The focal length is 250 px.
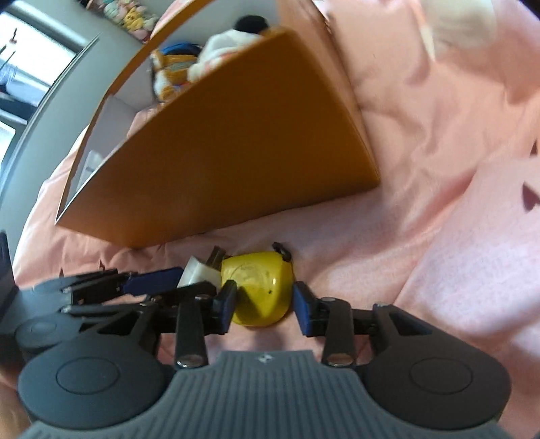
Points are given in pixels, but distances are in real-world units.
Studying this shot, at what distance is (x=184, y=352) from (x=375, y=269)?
0.341ft

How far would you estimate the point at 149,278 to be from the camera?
196 millimetres

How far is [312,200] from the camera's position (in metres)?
0.158

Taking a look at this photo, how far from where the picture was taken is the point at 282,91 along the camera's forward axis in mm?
79

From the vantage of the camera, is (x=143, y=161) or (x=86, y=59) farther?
(x=86, y=59)

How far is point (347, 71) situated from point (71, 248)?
0.384 meters

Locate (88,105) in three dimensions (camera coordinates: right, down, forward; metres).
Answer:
(-1.210, -0.830, 1.259)

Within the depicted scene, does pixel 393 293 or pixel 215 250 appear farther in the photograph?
pixel 215 250

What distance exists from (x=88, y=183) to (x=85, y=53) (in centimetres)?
204.2

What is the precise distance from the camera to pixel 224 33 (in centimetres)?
18.7

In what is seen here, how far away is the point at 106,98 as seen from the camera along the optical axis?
284 mm

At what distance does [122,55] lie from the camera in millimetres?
1434

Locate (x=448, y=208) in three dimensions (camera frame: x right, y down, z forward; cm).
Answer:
(9.7, -1.0, 10.9)

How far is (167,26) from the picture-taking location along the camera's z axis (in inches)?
8.11

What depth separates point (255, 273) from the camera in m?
0.143

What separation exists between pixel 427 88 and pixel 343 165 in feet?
0.327

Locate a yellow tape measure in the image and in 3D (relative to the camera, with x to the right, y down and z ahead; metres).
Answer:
[257, 289], at (-0.005, 0.035, 0.137)

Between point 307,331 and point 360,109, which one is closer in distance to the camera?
point 307,331
